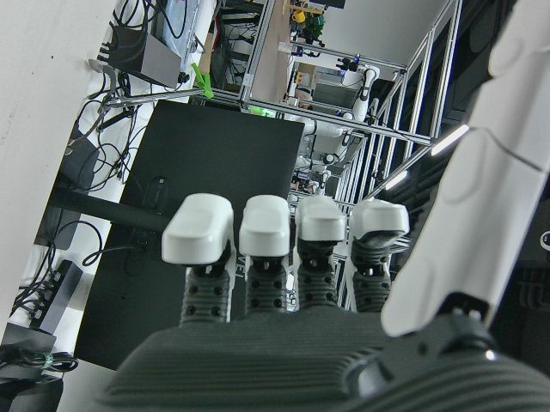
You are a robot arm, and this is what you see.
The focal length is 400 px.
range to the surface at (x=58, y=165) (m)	0.590
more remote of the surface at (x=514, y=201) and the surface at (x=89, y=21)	surface at (x=89, y=21)
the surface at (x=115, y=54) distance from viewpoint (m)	0.736
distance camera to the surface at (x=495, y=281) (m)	0.094
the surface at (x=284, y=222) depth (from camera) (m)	0.176
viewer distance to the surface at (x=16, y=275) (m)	0.553
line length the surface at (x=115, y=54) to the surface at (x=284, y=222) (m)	0.699
